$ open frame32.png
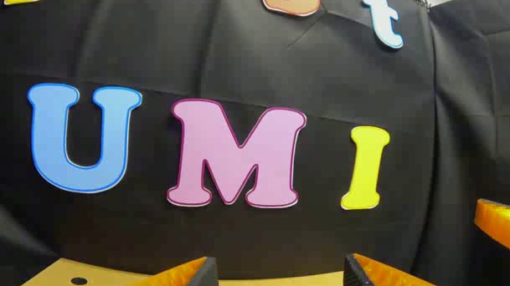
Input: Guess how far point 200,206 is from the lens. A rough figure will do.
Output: 690 mm
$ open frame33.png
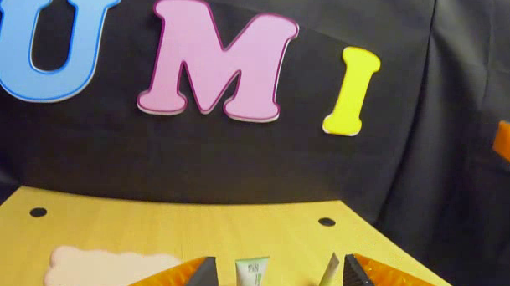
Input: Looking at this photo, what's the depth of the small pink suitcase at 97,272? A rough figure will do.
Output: 389 mm
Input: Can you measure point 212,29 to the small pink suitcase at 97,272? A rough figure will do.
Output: 632 mm
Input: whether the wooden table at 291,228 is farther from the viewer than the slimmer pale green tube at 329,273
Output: Yes
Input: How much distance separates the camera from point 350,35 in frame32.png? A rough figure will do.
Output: 796 mm
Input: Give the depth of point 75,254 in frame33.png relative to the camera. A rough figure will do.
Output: 410 mm
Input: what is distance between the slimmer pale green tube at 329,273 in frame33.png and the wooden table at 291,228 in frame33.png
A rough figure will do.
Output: 260 mm
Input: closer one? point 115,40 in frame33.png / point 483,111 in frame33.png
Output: Point 115,40 in frame33.png
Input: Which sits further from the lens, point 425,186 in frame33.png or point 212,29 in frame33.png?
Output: Point 425,186 in frame33.png
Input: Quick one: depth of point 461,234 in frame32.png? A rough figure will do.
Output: 723 mm
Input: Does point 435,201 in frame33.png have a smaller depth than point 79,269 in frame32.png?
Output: No
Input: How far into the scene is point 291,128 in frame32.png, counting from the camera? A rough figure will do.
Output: 719 mm
